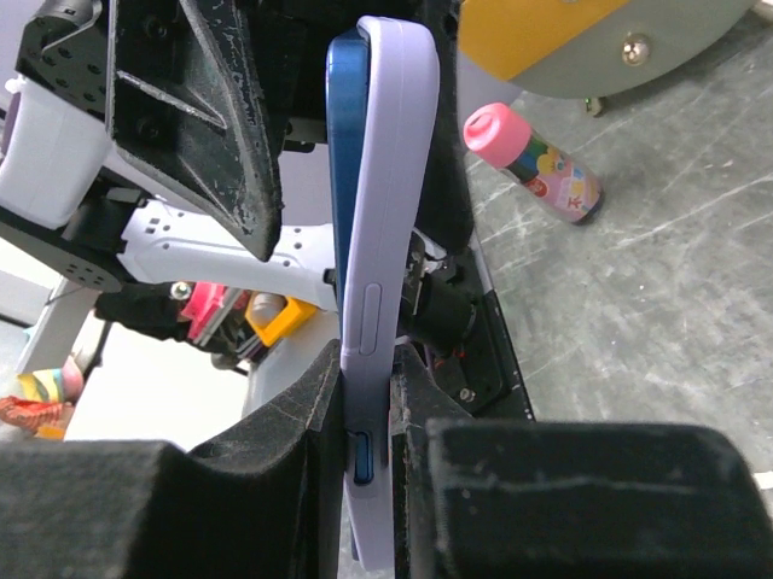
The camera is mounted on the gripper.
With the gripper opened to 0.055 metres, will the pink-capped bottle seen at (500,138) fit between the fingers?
yes

